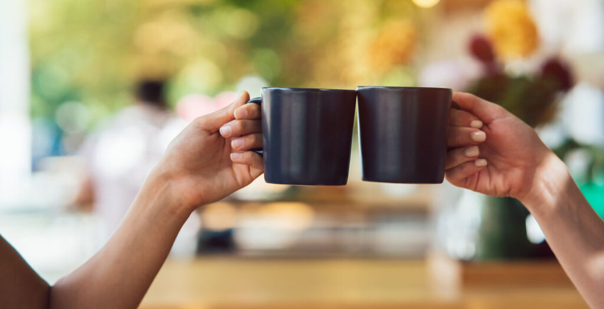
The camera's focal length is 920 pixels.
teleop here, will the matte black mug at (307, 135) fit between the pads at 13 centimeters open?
Yes
